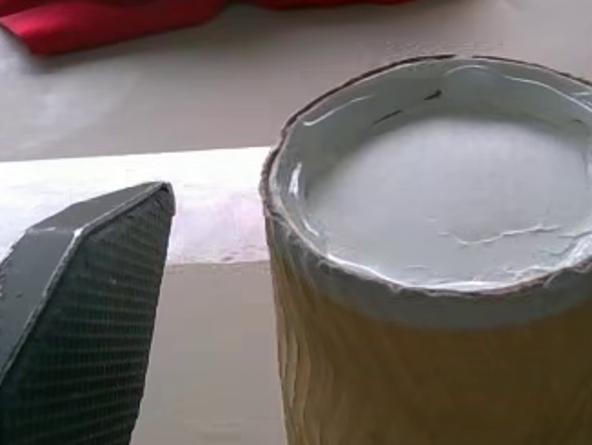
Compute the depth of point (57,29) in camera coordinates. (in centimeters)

35.9 centimeters.

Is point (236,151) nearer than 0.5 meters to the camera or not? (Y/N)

Y.

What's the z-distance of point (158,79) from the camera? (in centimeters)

32.3 centimeters.

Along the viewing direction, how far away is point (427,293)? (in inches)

3.0 inches.

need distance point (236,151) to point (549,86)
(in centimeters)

17.7 centimeters.

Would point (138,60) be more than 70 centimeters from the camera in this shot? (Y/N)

N.

